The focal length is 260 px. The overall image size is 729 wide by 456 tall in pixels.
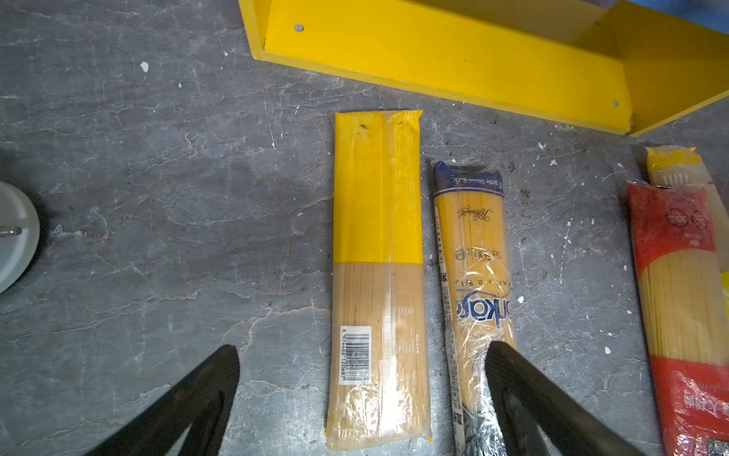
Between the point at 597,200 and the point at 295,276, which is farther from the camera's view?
the point at 597,200

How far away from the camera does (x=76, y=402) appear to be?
17.6 cm

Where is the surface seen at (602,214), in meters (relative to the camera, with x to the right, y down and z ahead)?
(0.294, -0.001, 0.315)

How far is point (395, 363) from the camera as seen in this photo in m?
0.20

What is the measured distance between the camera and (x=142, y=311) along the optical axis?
195 millimetres

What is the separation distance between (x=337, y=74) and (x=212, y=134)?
0.14 meters

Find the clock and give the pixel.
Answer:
(15,236)

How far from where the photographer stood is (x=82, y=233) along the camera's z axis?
198 mm

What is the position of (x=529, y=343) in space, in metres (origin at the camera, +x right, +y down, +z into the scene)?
(0.165, 0.119, 0.255)

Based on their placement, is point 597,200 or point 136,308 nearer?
point 136,308

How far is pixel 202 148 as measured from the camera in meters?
0.23

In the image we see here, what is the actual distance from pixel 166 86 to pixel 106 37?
2.71 inches

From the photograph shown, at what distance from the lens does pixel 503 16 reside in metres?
0.34

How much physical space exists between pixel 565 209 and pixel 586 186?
0.164 ft

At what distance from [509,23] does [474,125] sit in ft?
0.52

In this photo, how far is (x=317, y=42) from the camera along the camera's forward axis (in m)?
0.27

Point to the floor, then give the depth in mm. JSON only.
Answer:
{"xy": [157, 157], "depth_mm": 221}

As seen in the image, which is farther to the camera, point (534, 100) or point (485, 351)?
point (534, 100)

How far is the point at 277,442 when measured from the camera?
0.636ft
